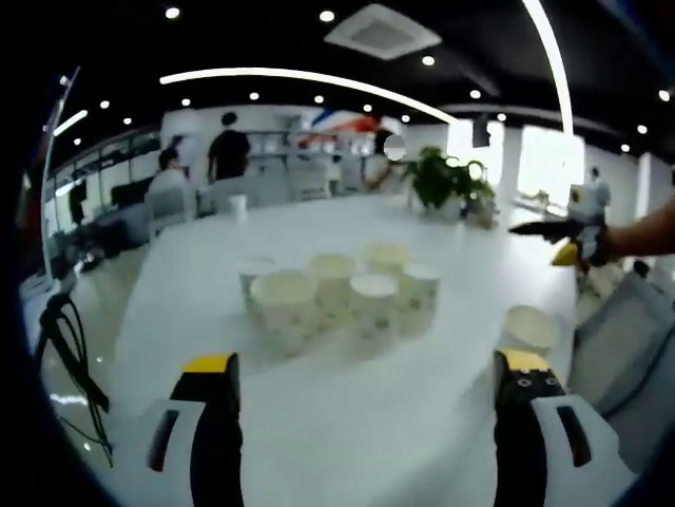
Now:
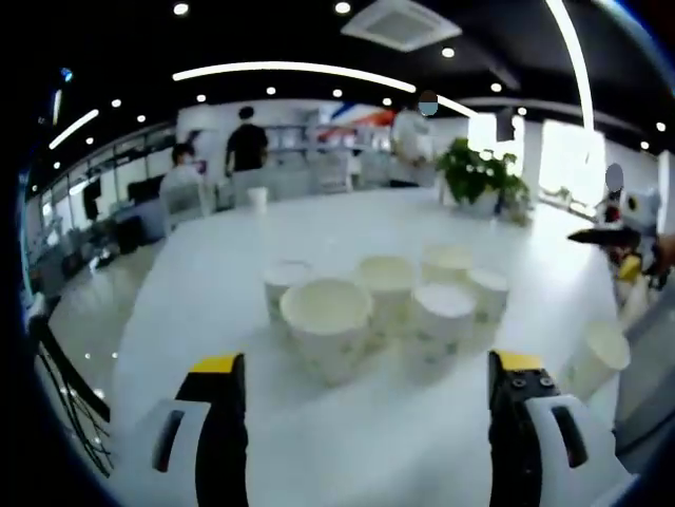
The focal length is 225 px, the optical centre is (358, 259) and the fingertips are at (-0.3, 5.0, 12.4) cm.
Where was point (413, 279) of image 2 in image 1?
[354, 270]
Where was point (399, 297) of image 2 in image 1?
[340, 284]
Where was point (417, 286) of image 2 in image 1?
[354, 275]
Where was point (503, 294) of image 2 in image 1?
[430, 282]
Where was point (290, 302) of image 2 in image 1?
[257, 286]
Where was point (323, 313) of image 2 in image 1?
[280, 293]
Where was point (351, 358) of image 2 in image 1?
[302, 330]
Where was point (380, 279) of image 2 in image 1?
[327, 270]
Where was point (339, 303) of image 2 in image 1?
[293, 287]
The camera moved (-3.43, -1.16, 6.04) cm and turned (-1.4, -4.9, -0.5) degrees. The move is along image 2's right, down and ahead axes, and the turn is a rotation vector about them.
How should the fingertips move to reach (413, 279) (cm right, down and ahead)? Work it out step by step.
Match in image 1: (354, 270)
Lens distortion: small
Corrected for the turn = (354, 270) rotated by (1.4, 4.9, 0.5) degrees = (373, 265)
Disparity in x = 373 - 413 = -40 px
Pixels from centre = 373 - 358 = 15 px
Depth = (focal length * move right - pixels from centre * move ahead) / disparity = (225 * (-3.43) - 15 * 6.04) / (-40) = (-771.75 - 90.6) / (-40) = -862.35 / (-40) = 21.6 cm
Right of the camera = (x - centre x) * depth / focal length = (413 - 358) * 21.6 / 225 = 5.3 cm
Down from the camera = (y - centre y) * depth / focal length = (279 - 259) * 21.6 / 225 = 1.9 cm
Offset = (right, down, depth) - fingertips = (5.3, 1.9, 21.6) - (-0.3, 5.0, 12.4) = (5.6, -3.1, 9.2) cm
Would closing now pinch that exact spot? no
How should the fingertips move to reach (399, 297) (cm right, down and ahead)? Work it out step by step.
Match in image 1: (340, 284)
Lens distortion: small
Corrected for the turn = (340, 284) rotated by (1.4, 4.9, 0.5) degrees = (359, 278)
Disparity in x = 359 - 399 = -40 px
Pixels from centre = 359 - 358 = 1 px
Depth = (focal length * move right - pixels from centre * move ahead) / disparity = (225 * (-3.43) - 1 * 6.04) / (-40) = (-771.75 - 6.04) / (-40) = -777.79 / (-40) = 19.4 cm
Right of the camera = (x - centre x) * depth / focal length = (399 - 358) * 19.4 / 225 = 3.5 cm
Down from the camera = (y - centre y) * depth / focal length = (297 - 259) * 19.4 / 225 = 3.3 cm
Offset = (right, down, depth) - fingertips = (3.5, 3.3, 19.4) - (-0.3, 5.0, 12.4) = (3.8, -1.7, 7.0) cm
Would closing now pinch that exact spot? no
